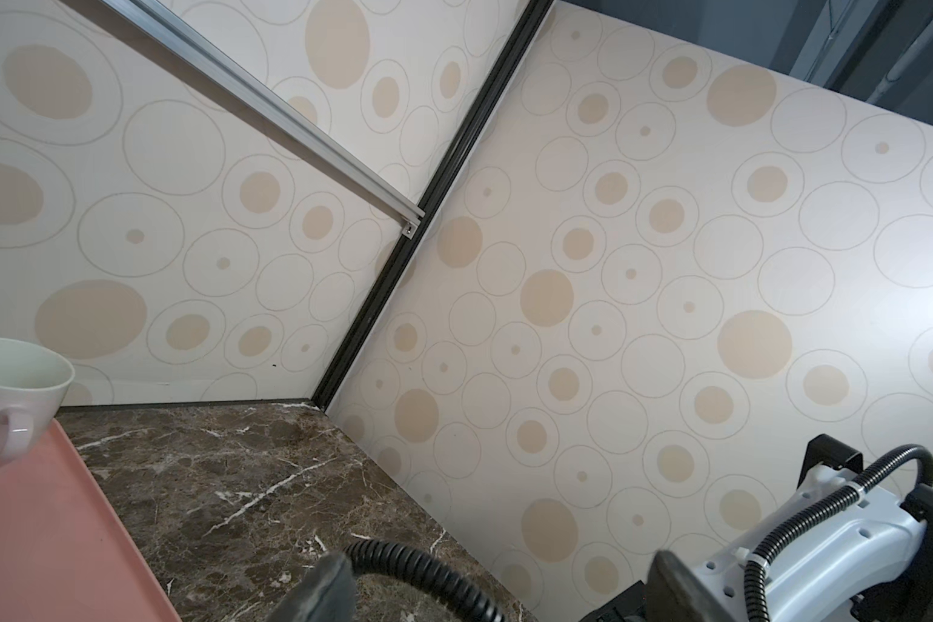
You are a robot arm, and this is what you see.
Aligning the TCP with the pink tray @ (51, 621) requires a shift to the left.
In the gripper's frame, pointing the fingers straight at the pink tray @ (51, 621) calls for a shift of 338 millimetres to the left and 230 millimetres down.
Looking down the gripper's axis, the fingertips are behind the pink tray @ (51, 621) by 130 millimetres.
